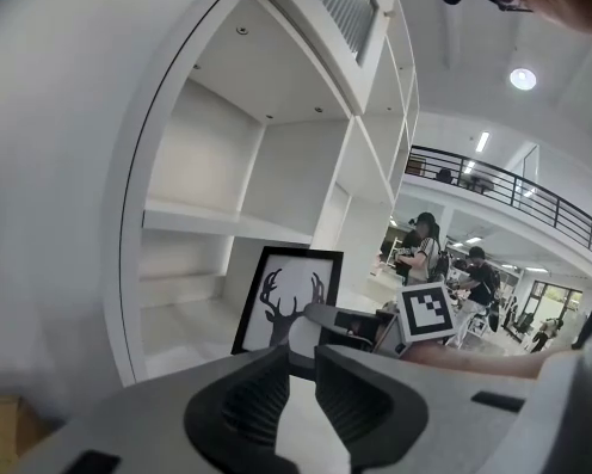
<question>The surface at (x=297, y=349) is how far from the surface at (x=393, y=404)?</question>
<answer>Looks like 21.0 cm.</answer>
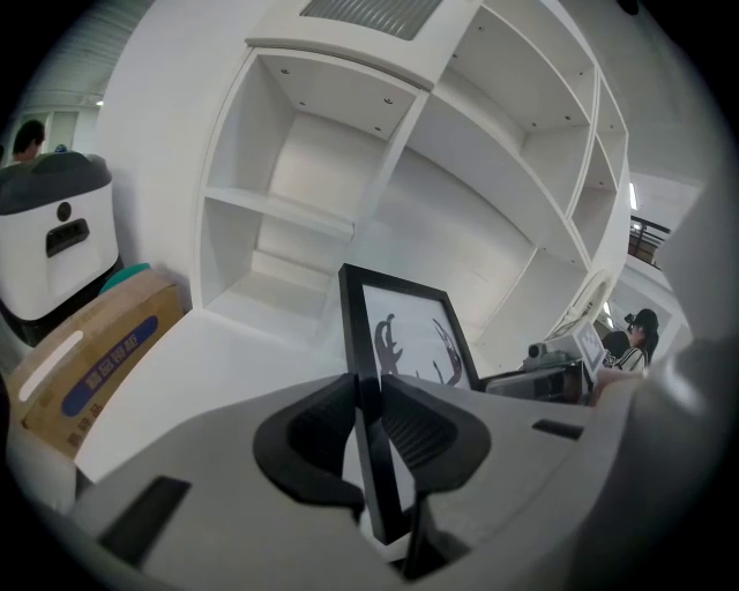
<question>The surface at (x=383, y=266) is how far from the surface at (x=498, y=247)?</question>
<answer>Looks like 43.8 cm.</answer>
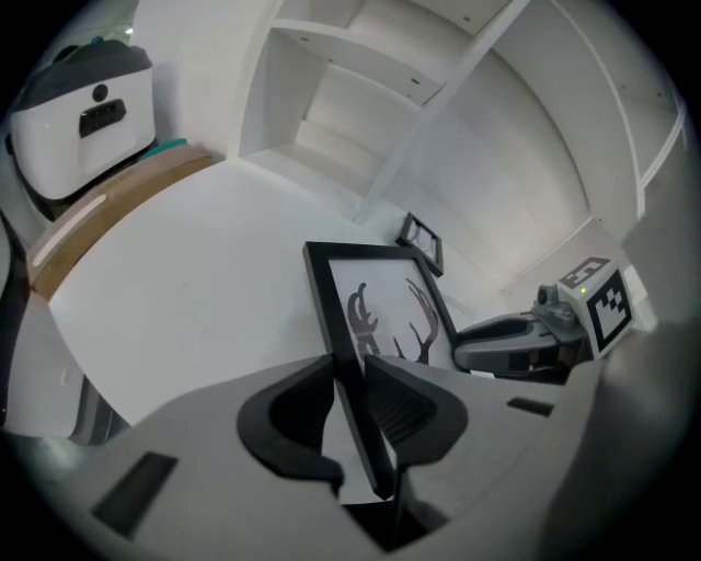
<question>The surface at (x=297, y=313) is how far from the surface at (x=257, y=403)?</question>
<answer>Looks like 11.4 cm.</answer>
